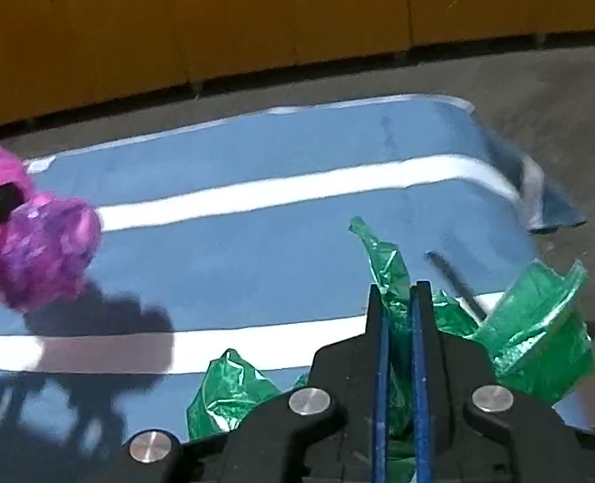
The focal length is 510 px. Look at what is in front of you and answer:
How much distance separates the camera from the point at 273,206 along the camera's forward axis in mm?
357

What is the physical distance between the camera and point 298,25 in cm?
152.3

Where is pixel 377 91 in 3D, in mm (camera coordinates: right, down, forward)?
(242, -462, 1523)

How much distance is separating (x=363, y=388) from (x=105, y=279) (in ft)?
0.98

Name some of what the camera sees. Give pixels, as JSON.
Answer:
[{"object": "green plastic bag", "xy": [536, 321]}]

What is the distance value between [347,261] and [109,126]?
163.8 cm

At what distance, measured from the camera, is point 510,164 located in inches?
20.53

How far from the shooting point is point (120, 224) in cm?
38.6

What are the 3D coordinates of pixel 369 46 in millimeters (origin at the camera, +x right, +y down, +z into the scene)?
(220, -626, 1559)

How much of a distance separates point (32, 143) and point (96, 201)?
1633 millimetres

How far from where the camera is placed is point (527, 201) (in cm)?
56.1

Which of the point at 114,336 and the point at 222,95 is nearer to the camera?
the point at 114,336

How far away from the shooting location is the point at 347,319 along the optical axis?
0.896 feet

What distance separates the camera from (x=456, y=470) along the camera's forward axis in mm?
63

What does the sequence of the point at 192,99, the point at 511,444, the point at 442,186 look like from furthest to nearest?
1. the point at 192,99
2. the point at 442,186
3. the point at 511,444

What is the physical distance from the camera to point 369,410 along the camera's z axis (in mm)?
75

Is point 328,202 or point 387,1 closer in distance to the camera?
point 328,202

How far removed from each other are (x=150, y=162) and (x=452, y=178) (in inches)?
10.33
